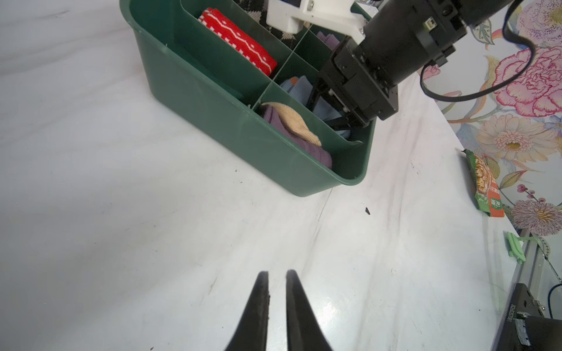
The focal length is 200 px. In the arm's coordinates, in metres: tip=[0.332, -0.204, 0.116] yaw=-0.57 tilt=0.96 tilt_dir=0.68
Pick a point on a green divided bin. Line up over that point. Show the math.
Green divided bin: pixel (212, 121)
Where the gripper would land: (229, 276)
Gap right in the image: about -0.037 m
Gap up in the image: about 0.127 m
Image right, in the arm's axes = (cos(yaw), sin(yaw)) = (cos(-0.57), sin(-0.57)) = (0.842, -0.540)
Image up, in the arm's axes = (-sin(yaw), cos(yaw)) = (0.540, 0.842)
Move = gap right * image right + gap up * image up = -0.037 * (0.842, -0.540) + 0.127 * (0.540, 0.842) = (0.037, 0.127) m
New position = tip + move = (0.332, -0.204) + (0.037, 0.127) = (0.369, -0.077) m
Length of the move = sqrt(0.037^2 + 0.127^2) = 0.132 m
Lined up to begin with (within 0.02 m)? 0.132 >= 0.02, so no
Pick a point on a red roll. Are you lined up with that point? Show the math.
Red roll: pixel (240, 41)
Where the gripper would land: (229, 276)
Gap right in the image: about -0.023 m, ignoring height (the point only appears right of the landing spot because of the viewpoint)
Gap up in the image: about 0.216 m
Image right, in the arm's axes = (cos(yaw), sin(yaw)) = (cos(-0.57), sin(-0.57)) = (0.842, -0.540)
Image up, in the arm's axes = (-sin(yaw), cos(yaw)) = (0.540, 0.842)
Move = gap right * image right + gap up * image up = -0.023 * (0.842, -0.540) + 0.216 * (0.540, 0.842) = (0.097, 0.194) m
New position = tip + move = (0.332, -0.204) + (0.097, 0.194) = (0.429, -0.010) m
Length of the move = sqrt(0.097^2 + 0.194^2) = 0.217 m
Lined up (within 0.02 m)? 0.217 >= 0.02, so no
